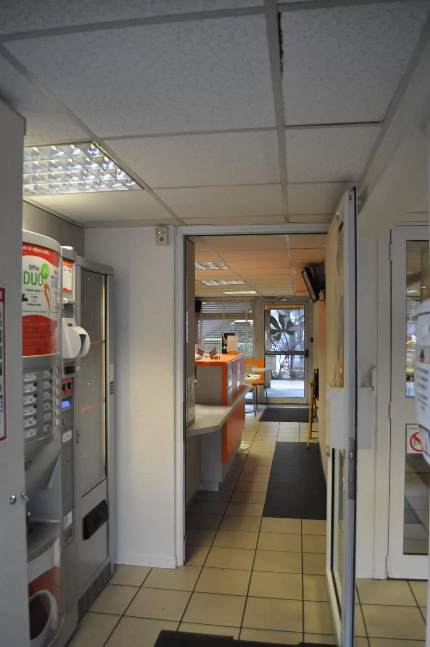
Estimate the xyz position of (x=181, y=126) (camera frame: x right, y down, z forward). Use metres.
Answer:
(-0.13, -0.74, 1.73)

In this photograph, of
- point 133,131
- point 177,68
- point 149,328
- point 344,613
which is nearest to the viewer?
point 177,68

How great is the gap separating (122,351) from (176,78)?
2.30 m

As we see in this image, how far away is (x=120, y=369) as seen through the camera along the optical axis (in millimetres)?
3408

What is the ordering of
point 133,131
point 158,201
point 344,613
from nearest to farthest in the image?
1. point 133,131
2. point 344,613
3. point 158,201

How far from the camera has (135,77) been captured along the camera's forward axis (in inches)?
54.6

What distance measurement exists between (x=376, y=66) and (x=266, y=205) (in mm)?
1520

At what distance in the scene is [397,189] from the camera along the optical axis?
1.84 metres

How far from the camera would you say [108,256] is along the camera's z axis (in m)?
3.46

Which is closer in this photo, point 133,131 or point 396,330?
point 133,131

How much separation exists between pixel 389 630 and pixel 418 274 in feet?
7.23

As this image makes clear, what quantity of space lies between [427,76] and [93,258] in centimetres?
271

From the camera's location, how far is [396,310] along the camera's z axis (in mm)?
3207

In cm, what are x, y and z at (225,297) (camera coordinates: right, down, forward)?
(25, -63, 1120)

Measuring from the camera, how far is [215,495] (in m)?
4.90

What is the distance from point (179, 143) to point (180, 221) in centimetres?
138

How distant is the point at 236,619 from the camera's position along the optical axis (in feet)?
9.03

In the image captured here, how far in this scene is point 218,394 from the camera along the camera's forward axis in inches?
203

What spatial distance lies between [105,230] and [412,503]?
2922 millimetres

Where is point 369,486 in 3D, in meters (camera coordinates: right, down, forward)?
(1.07, 1.13, 3.21)

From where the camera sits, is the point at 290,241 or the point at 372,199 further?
the point at 290,241

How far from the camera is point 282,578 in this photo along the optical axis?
3.24m

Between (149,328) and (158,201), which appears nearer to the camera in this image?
(158,201)
